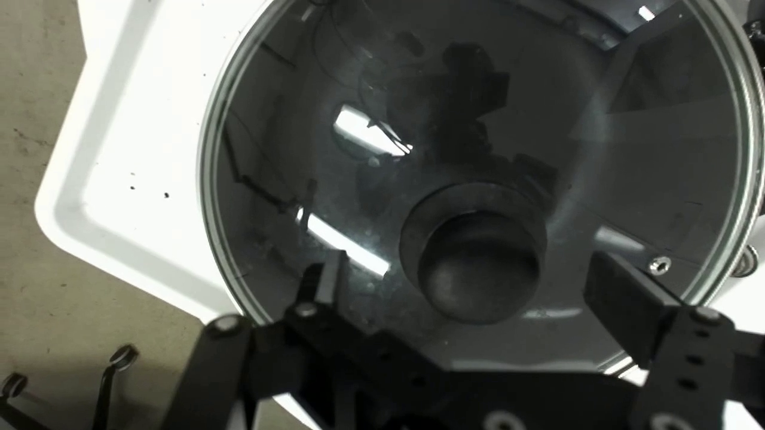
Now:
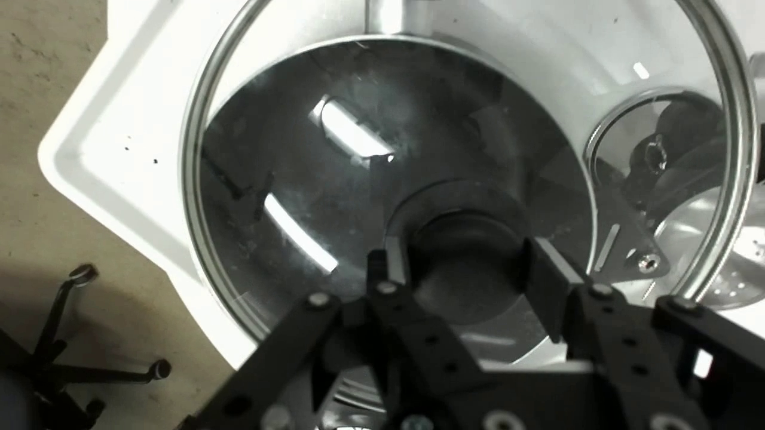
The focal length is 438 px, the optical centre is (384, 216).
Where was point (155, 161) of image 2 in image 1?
[166, 195]
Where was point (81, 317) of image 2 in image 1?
[129, 401]
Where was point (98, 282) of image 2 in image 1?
[140, 361]
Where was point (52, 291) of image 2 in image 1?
[96, 381]
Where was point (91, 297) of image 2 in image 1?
[135, 379]
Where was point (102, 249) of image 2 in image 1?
[138, 326]
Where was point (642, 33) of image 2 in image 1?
out of view
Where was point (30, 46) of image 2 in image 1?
[33, 138]
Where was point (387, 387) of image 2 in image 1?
on the gripper
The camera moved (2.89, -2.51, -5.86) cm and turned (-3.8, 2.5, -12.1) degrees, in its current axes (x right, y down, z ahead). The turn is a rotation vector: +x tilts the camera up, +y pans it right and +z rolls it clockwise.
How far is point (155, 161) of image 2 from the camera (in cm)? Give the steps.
In image 1: (166, 195)
Lens distortion: small
With the camera's turn undone = (166, 195) rotated by (3.8, -2.5, 12.1) degrees = (152, 116)
Shift in y = 116 - 161 = -45 px
Pixels from centre = 116 - 216 = -100 px
Depth = (focal length × move down - pixels from centre × move ahead) / shift = (438 × (-2.51) - (-100) × (-5.86)) / (-45) = (-1099.38 - 586) / (-45) = -1685.38 / (-45) = 37.5 cm
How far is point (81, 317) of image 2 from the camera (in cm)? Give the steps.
In image 1: (129, 401)
Lens distortion: small
With the camera's turn undone = (129, 401) rotated by (3.8, -2.5, 12.1) degrees = (78, 313)
Shift in y = 313 - 317 = -4 px, too small to triangulate
Depth ≈ 157.5 cm
